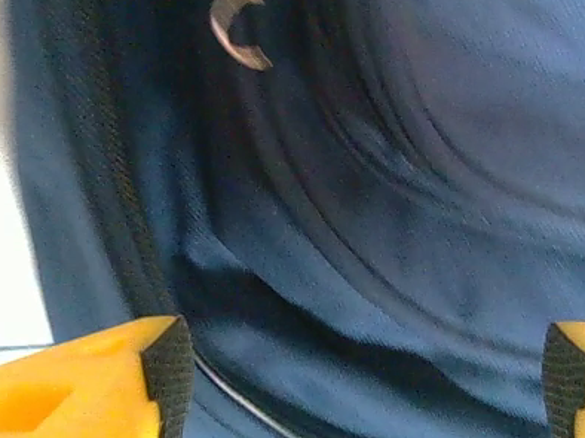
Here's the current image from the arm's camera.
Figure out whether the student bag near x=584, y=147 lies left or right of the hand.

To reach the student bag near x=584, y=147, the hand has to go right.

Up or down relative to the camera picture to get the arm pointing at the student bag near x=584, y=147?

To line up on the student bag near x=584, y=147, the camera view shows the gripper should go up.

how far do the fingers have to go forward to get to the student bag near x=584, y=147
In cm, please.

The along-axis distance from the fingertips to the student bag near x=584, y=147 works out to 4.1 cm.

